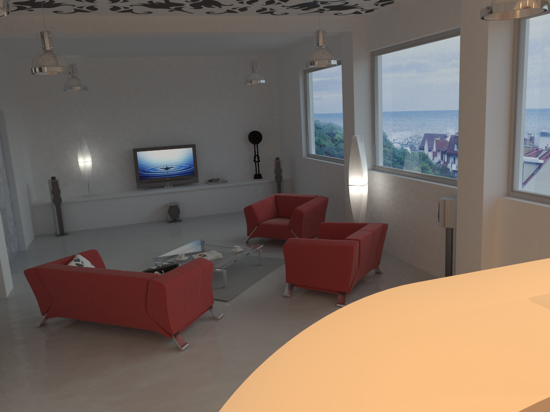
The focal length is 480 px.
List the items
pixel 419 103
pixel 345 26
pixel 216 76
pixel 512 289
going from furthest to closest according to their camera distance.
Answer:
pixel 216 76 > pixel 345 26 > pixel 419 103 > pixel 512 289

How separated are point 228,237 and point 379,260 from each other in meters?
3.30

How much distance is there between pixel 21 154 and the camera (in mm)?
9142

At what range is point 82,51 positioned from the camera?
9.01 meters

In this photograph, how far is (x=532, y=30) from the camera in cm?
447

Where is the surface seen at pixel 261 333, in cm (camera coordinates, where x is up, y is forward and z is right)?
(-129, 481, -14)

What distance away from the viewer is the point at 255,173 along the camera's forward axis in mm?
11262

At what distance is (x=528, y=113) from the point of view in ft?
15.1

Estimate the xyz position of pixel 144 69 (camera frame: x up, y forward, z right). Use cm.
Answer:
(296, 1030, -283)

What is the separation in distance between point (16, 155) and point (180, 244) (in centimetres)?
349

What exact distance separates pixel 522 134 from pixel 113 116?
27.0 feet

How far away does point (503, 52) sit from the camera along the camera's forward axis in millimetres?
4646

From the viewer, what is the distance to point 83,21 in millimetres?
5967

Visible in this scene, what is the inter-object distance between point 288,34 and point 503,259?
14.2 ft

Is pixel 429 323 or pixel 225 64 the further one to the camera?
pixel 225 64

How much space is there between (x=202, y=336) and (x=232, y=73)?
7.48m

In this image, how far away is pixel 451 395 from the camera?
81 cm

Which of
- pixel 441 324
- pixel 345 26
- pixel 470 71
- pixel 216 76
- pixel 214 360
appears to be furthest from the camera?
pixel 216 76

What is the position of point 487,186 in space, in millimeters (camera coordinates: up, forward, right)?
(200, 4861, 2173)

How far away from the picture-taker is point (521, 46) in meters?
4.60

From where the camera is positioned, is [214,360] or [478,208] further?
[478,208]

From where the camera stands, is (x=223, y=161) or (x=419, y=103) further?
(x=223, y=161)

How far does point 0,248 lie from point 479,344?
6633mm
